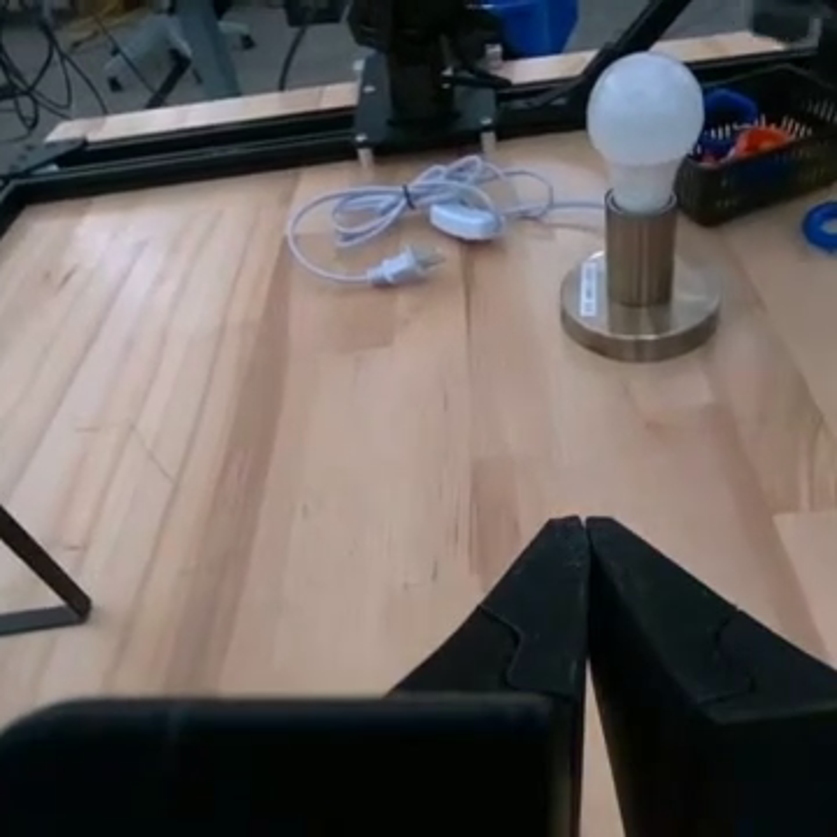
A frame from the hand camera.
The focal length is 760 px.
Suppose the right side of the image were blacked out. Would the white bulb be hidden?
a: yes
b: no
Answer: a
To centre the white bulb in the shot, which way should the camera pan, left or right?
a: right
b: left
Answer: a
